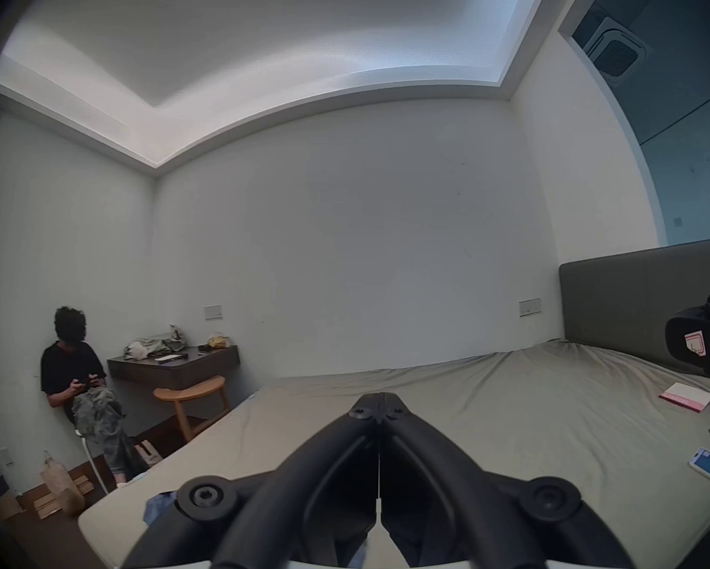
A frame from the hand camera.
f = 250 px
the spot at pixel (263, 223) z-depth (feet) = 5.3
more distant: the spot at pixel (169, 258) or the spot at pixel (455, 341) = spot at pixel (169, 258)
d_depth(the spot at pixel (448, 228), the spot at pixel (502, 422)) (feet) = 2.6
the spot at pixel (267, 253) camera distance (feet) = 5.3
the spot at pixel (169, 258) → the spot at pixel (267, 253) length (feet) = 3.4
